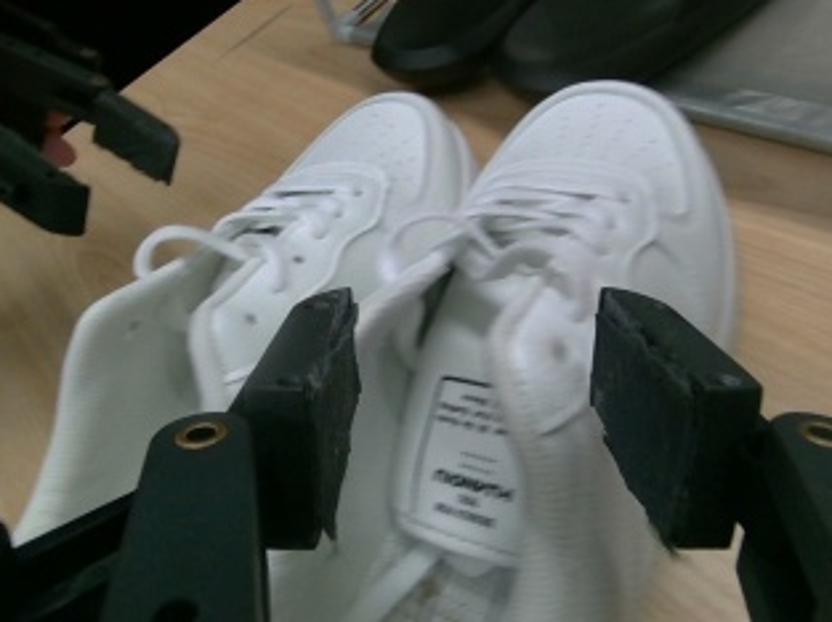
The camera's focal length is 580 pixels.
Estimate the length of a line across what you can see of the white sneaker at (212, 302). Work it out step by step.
Actual size: about 18.9 cm
Edges: (53, 434), (440, 114)
Size in the image = sqrt((440 - 53)^2 + (434 - 114)^2) = 502 px
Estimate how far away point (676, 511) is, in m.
0.075
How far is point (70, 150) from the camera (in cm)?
27.9
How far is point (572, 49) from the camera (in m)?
0.282
